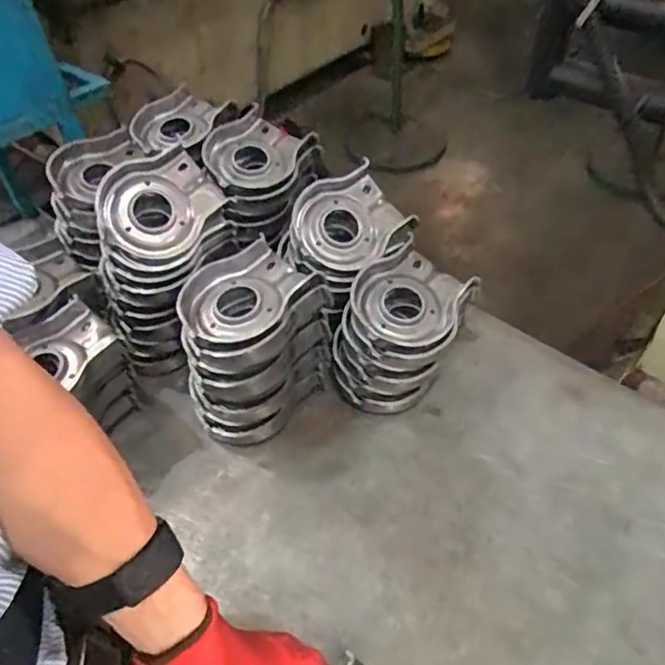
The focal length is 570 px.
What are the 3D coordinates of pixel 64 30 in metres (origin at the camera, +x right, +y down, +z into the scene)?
(-0.861, -0.972, 1.817)

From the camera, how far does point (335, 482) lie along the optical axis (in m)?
0.541

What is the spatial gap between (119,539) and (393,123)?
267.5 cm

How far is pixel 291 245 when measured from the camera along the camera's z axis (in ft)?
1.942

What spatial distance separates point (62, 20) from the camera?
5.938ft

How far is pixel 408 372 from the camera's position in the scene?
55.1 centimetres

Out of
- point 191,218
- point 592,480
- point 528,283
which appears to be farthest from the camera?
point 528,283

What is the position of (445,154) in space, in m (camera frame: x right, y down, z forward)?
(0.513, -0.808, 2.561)

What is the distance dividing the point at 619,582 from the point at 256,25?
2667 mm

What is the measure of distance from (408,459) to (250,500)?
157 mm

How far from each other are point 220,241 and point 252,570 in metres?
0.328

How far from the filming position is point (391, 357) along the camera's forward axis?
53.9 cm

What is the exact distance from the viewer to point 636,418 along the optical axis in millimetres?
576

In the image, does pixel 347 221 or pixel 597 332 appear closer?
pixel 347 221

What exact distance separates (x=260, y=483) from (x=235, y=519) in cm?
4.2

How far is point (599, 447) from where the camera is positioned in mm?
555

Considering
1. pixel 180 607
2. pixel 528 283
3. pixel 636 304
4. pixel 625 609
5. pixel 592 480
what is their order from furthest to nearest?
pixel 528 283
pixel 636 304
pixel 592 480
pixel 625 609
pixel 180 607

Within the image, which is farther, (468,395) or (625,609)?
(468,395)

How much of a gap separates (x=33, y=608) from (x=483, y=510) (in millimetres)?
364

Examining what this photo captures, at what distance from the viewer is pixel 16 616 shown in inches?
11.92

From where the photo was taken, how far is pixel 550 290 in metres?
1.627

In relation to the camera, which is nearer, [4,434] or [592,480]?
[4,434]

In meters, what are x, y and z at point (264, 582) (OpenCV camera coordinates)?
(-0.058, 0.213, 0.482)
